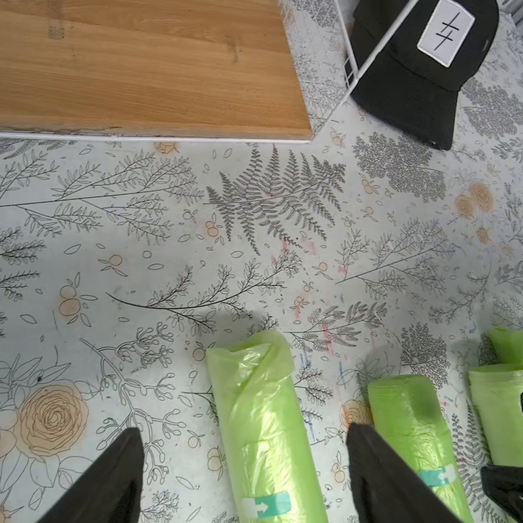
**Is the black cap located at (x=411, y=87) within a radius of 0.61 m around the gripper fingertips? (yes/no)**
yes

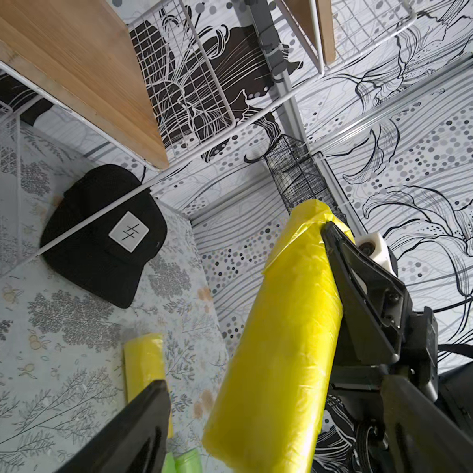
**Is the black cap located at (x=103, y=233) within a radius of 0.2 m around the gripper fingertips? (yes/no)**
no

